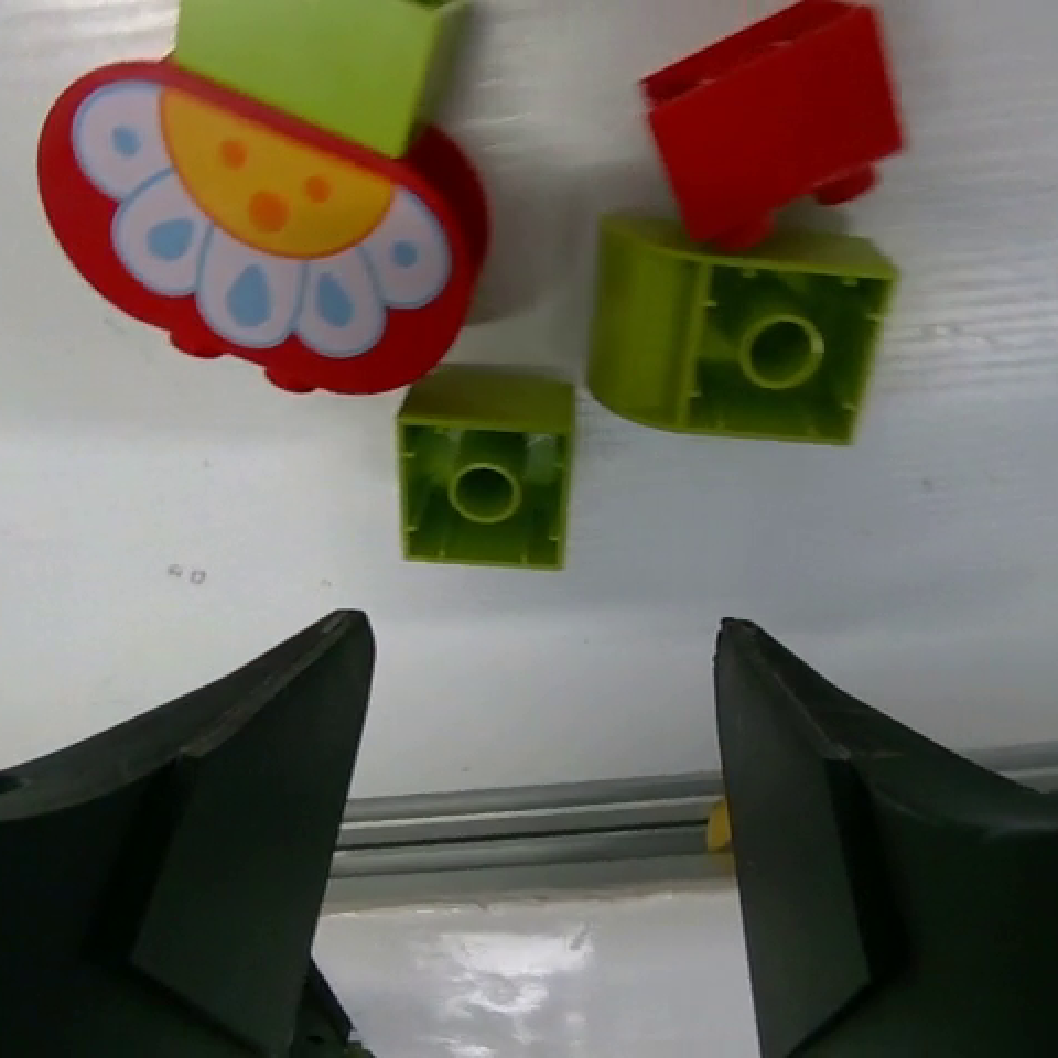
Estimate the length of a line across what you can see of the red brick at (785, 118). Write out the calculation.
Real span ≈ 3.1 cm
Opposite edges: (667, 174), (888, 71)
Span in the image = √((888 - 667)² + (174 - 71)²) = 244 px
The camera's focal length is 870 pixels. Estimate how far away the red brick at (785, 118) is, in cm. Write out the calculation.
Distance = focal length · real span / span in the image = 870 · 3.1 / 244 = 11.1 cm
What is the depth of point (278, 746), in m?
0.106
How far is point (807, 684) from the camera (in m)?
0.108
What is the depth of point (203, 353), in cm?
14.0
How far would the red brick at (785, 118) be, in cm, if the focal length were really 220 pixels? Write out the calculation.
Distance = focal length · real span / span in the image = 220 · 3.1 / 244 = 2.8 cm
